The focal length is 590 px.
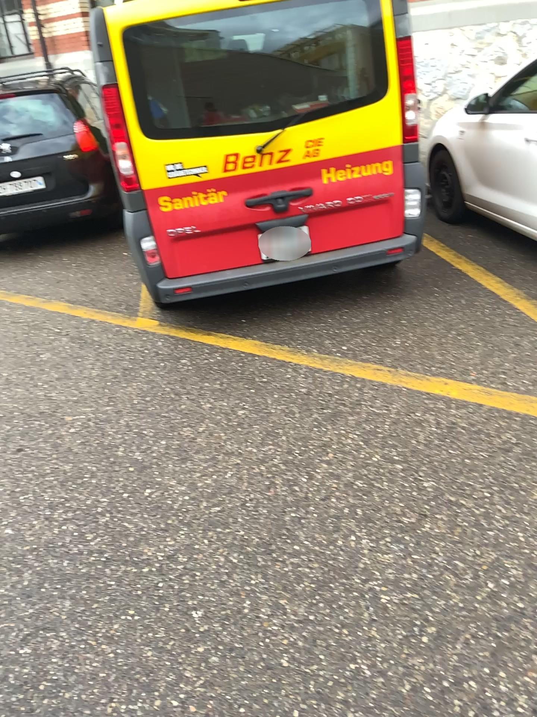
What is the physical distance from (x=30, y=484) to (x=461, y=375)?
2039mm

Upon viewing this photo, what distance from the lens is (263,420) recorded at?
2.78m

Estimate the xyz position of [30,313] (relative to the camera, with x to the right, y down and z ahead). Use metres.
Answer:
(-1.76, -0.28, 4.43)

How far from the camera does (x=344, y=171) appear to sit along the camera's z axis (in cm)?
349

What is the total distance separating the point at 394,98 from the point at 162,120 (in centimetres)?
131

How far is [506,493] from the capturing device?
2113 mm

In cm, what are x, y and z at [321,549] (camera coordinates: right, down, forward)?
(18, 67, 202)

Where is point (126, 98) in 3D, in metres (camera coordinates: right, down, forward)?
(-0.77, -1.37, 3.22)

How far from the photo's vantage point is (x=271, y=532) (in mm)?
2127

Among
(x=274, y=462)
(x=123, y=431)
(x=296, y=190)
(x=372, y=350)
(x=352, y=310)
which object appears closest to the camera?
(x=274, y=462)

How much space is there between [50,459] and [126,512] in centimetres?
61

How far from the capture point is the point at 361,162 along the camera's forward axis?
350 cm

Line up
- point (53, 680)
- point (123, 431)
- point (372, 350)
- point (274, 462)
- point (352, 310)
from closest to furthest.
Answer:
point (53, 680) < point (274, 462) < point (123, 431) < point (372, 350) < point (352, 310)

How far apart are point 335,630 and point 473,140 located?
3630mm

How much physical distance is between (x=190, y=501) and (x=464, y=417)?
3.98 feet

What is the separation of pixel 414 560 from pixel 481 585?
8.5 inches

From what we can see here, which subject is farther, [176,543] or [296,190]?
[296,190]

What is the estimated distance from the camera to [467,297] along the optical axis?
3.69 meters

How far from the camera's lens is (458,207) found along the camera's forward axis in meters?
4.93

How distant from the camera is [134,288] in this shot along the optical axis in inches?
179

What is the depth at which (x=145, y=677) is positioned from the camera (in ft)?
5.53

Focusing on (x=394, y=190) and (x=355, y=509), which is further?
(x=394, y=190)

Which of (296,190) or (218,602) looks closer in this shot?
(218,602)
